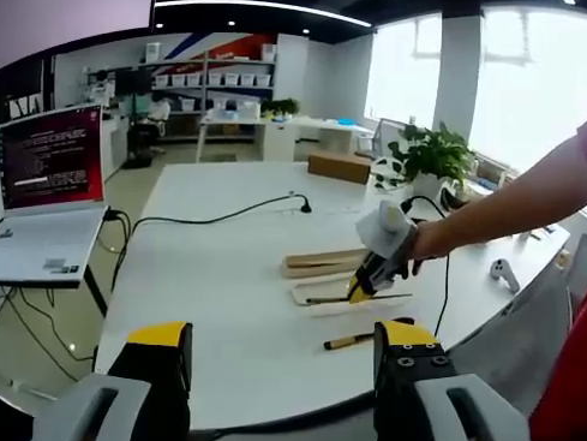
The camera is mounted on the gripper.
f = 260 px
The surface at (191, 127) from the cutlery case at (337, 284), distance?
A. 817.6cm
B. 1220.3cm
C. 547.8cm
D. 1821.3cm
C

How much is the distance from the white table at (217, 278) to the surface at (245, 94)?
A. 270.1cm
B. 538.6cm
B

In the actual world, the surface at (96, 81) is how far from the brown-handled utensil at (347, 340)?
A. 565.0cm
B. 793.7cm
A

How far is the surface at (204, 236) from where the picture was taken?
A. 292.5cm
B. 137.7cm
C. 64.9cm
C

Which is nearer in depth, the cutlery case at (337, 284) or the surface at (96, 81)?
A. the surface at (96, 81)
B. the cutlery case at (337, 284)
B

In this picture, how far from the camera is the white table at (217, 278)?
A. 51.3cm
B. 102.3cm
A

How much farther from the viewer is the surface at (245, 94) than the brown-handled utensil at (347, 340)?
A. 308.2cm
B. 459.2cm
B

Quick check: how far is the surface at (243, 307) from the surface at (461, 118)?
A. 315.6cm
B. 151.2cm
A

